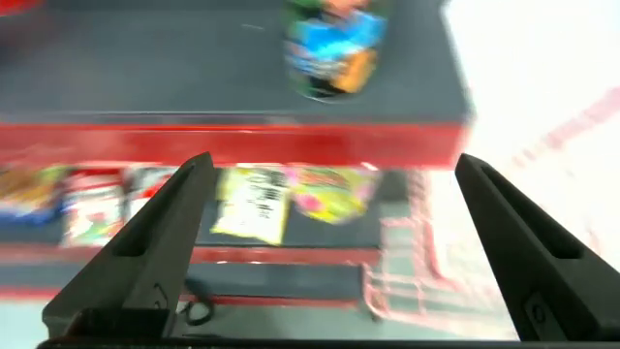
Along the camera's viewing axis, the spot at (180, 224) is 0.096 meters out.
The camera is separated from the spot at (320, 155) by 0.265 meters.
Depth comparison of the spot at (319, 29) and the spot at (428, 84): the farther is the spot at (428, 84).
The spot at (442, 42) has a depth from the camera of 0.281 meters.
